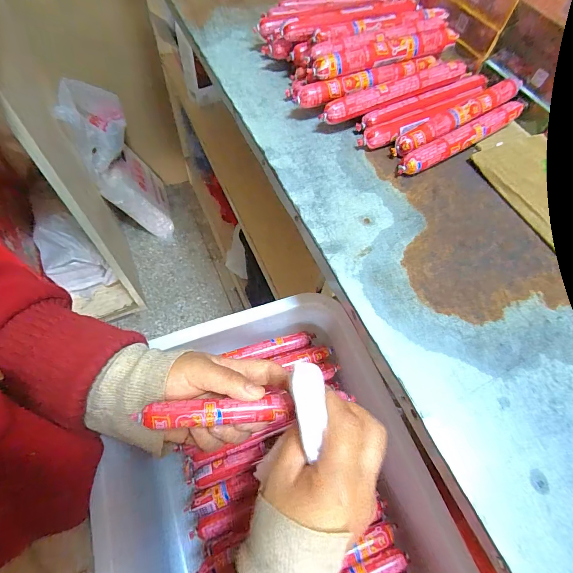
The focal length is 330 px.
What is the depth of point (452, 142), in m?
0.310
